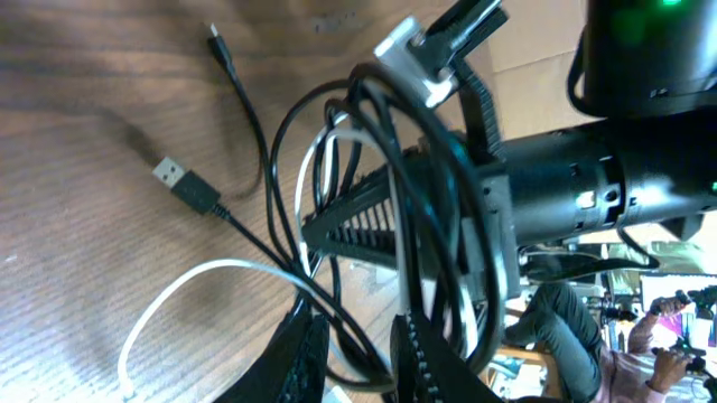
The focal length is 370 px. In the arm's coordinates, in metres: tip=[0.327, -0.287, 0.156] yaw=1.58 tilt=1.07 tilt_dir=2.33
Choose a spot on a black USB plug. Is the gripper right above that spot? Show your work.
Black USB plug: pixel (185, 183)
Spot straight below the gripper: (111, 297)
Gap right in the image ≈ 0.029 m
Gap up in the image ≈ 0.068 m
Image right, in the arm's axes = (cos(yaw), sin(yaw)) = (cos(1.58), sin(1.58)) = (-0.009, 1.000)
Image up, in the arm's axes = (-sin(yaw), cos(yaw)) = (-1.000, -0.009)
Move = gap right × image right + gap up × image up = 0.029 × (-0.009, 1.000) + 0.068 × (-1.000, -0.009) = (-0.068, 0.028) m
Target = tip + move = (0.327, -0.287) + (-0.068, 0.028) = (0.259, -0.259) m
Length of the move = √((-0.068)² + 0.028²) = 0.074 m
Lined up (within 0.02 m)? 0.074 ≥ 0.02, so no
